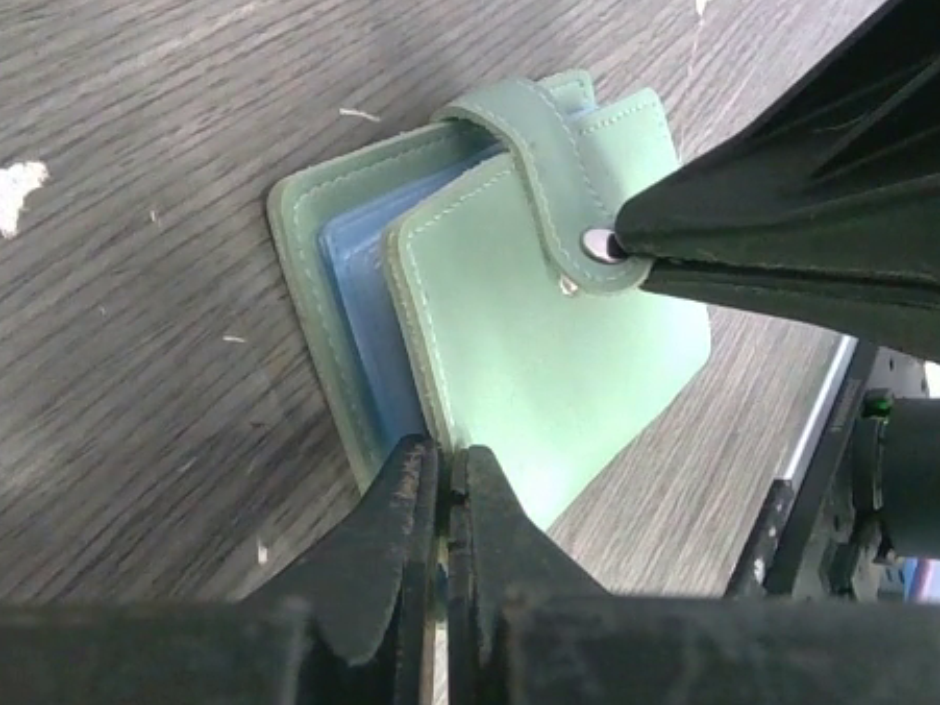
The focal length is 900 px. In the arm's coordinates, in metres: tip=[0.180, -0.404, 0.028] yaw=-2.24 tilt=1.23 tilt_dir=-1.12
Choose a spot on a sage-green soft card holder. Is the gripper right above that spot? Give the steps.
Sage-green soft card holder: pixel (553, 355)
Where the gripper would land: (437, 459)
Error right in the image ≈ 0.021 m
Error up in the image ≈ 0.019 m
Image right, in the arm's axes = (cos(yaw), sin(yaw)) = (cos(-2.24), sin(-2.24)) = (-0.620, -0.784)
Image up, in the arm's axes = (-sin(yaw), cos(yaw)) = (0.784, -0.620)
Move = error right * image right + error up * image up = 0.021 * (-0.620, -0.784) + 0.019 * (0.784, -0.620) = (0.002, -0.028) m
New position = tip + move = (0.180, -0.404) + (0.002, -0.028) = (0.182, -0.432) m
Distance to move = sqrt(0.002^2 + (-0.028)^2) = 0.028 m
Lined up (within 0.02 m)? 0.028 >= 0.02, so no
